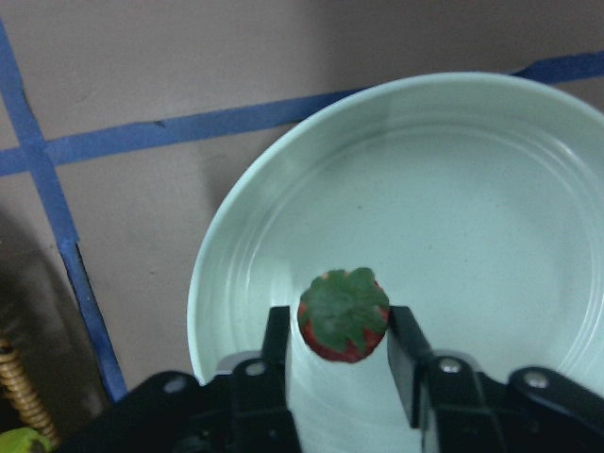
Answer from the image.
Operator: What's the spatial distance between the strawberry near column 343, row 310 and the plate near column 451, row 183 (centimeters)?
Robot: 7.0 centimetres.
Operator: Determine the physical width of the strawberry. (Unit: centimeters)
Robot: 3.1 centimetres.
